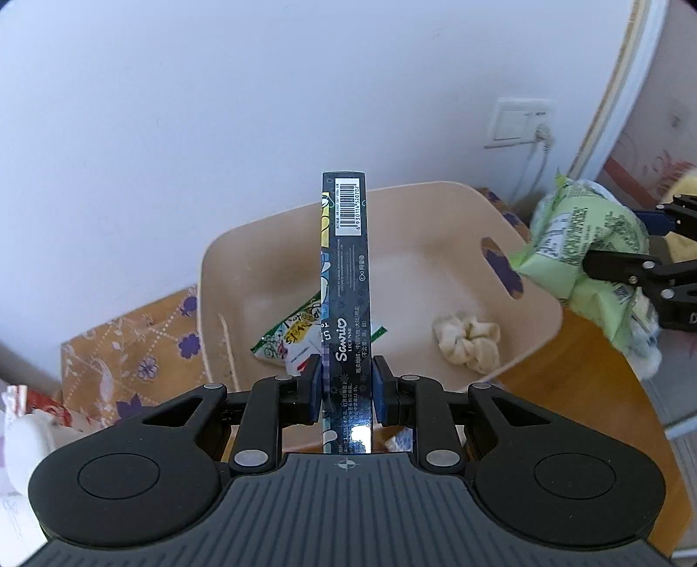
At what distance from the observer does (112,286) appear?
332 millimetres

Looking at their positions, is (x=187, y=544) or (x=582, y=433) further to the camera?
(x=582, y=433)

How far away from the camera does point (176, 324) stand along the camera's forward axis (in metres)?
0.355

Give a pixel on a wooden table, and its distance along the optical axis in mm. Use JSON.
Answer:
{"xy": [601, 393], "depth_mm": 288}

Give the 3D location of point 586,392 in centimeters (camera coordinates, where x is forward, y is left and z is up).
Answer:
(29.0, -27.3, -11.6)

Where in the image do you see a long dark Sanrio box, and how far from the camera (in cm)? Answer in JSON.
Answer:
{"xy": [349, 279], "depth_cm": 13.2}

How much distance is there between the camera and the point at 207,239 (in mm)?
352

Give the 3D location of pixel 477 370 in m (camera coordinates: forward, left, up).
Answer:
(0.313, -0.131, -0.081)

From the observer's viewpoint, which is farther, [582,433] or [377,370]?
[377,370]

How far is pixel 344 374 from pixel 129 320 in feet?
1.244

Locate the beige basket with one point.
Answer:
[436,210]

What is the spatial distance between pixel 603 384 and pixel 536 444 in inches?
14.18

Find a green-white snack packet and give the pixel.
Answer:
[288,336]

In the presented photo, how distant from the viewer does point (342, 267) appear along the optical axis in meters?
0.133

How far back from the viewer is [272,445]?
66 mm

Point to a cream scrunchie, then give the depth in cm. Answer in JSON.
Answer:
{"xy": [468, 345], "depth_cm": 31.1}

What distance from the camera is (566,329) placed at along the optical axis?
0.335m

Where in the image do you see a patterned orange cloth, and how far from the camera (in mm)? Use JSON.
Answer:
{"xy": [131, 345], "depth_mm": 343}

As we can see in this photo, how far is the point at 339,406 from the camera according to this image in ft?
0.402

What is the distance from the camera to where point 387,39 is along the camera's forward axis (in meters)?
0.220

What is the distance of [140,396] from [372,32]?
0.450 meters

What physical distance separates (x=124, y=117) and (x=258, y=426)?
12.30 inches

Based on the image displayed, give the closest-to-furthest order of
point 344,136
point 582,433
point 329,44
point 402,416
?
point 582,433 → point 402,416 → point 329,44 → point 344,136
